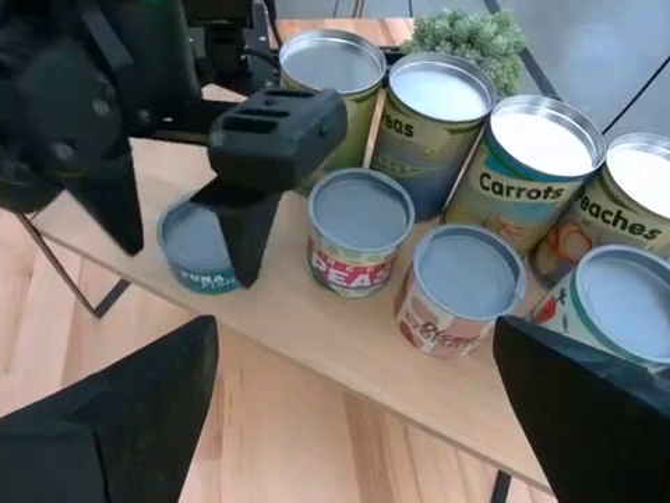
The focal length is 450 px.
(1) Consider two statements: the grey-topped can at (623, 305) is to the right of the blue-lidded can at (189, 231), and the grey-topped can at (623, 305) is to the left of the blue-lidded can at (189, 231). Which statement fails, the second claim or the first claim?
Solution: the second claim
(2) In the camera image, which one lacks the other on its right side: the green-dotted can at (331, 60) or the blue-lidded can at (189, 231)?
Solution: the green-dotted can
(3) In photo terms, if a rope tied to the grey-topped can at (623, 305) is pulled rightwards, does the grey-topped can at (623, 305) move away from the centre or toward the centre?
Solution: away from the centre
